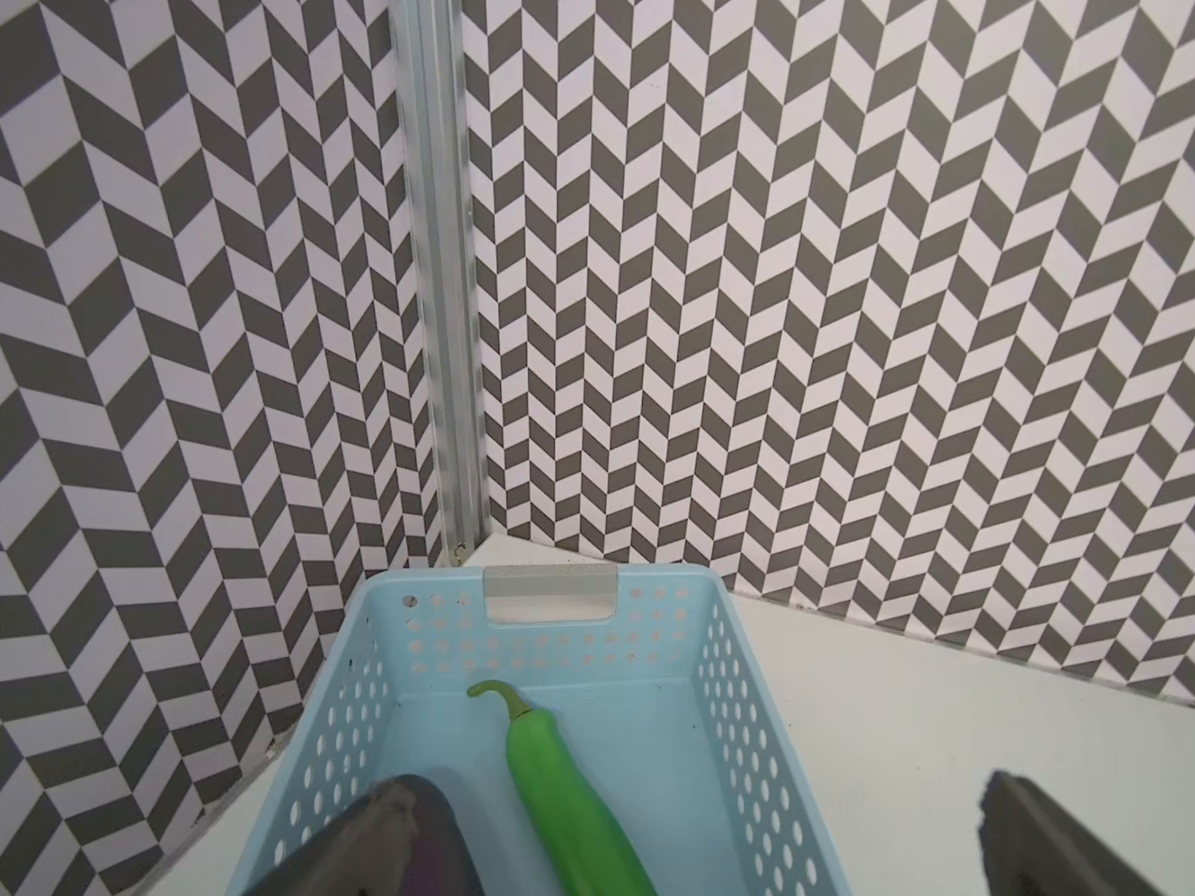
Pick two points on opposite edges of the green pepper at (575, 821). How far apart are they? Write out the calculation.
Actual span ≈ 3.6 cm
Edge pixels: (539, 839), (606, 806)
Apparent span = √((606 − 539)² + (839 − 806)²) = 75 px
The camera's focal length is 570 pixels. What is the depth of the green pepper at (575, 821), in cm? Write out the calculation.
Depth = focal length × actual span ÷ apparent span = 570 × 3.6 ÷ 75 = 27.4 cm
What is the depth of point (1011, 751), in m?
0.367
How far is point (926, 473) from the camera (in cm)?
41.3
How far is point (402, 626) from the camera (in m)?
0.341
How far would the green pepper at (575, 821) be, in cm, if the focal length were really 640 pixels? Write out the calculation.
Depth = focal length × actual span ÷ apparent span = 640 × 3.6 ÷ 75 = 30.7 cm
